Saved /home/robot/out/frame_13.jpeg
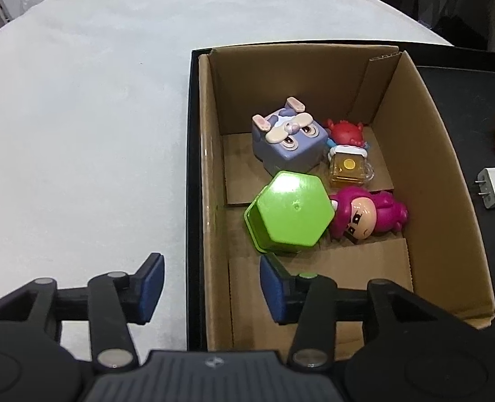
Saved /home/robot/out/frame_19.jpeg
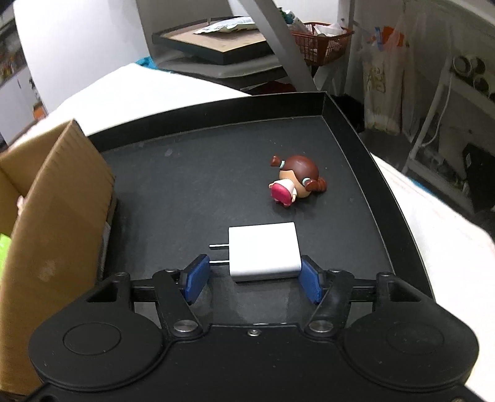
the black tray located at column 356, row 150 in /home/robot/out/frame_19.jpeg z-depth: 0.191m
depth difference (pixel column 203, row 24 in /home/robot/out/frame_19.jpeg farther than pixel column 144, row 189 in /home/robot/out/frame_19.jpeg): 0.402m
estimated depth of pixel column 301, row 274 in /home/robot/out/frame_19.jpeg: 0.123m
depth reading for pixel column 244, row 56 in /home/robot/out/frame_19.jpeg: 0.458m
